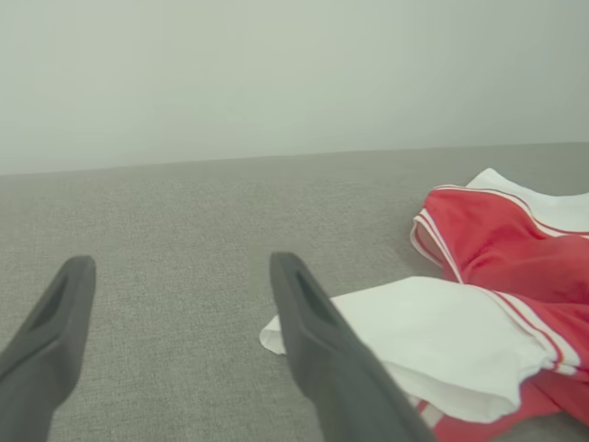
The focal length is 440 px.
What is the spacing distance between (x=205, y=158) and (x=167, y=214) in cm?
31.0

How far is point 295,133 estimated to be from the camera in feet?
2.275

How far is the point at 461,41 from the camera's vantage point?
709mm

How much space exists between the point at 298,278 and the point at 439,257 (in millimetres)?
276

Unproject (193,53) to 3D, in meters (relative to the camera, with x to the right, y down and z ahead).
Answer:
(-0.133, -0.222, 0.580)

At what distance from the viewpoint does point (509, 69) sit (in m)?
0.762

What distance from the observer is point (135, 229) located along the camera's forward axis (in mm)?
339

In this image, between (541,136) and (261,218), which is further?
(541,136)

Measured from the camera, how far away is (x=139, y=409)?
213mm

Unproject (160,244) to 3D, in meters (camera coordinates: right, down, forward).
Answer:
(-0.102, 0.018, 0.326)

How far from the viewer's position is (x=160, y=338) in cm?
25.1

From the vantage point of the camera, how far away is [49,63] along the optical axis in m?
0.520

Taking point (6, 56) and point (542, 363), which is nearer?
point (542, 363)

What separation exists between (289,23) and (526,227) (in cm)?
39.4

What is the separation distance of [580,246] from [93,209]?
0.343 meters

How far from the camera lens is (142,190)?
0.398 m

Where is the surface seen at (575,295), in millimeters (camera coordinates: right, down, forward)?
(144, 39, 265)

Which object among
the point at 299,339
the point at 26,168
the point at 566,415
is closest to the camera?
the point at 299,339

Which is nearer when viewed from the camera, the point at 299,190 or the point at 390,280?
the point at 390,280

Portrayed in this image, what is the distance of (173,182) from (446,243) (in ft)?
0.784

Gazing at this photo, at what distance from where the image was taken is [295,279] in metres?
0.096

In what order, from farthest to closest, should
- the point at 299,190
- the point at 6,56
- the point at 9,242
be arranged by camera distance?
the point at 6,56
the point at 299,190
the point at 9,242

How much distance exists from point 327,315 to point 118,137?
1.925ft
